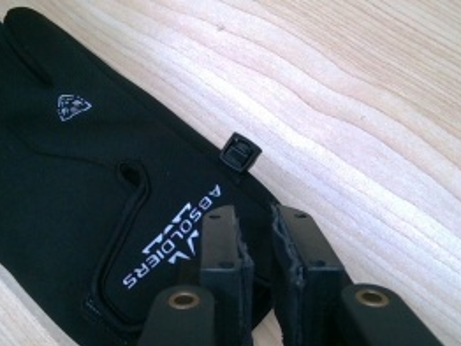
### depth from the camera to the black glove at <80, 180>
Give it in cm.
Approximately 16 centimetres.

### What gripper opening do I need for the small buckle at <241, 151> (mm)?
Approximately 14 millimetres.

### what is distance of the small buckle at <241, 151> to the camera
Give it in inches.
Approximately 6 inches.

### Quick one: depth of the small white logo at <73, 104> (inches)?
Approximately 7 inches.

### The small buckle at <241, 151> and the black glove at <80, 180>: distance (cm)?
Approximately 7 centimetres.

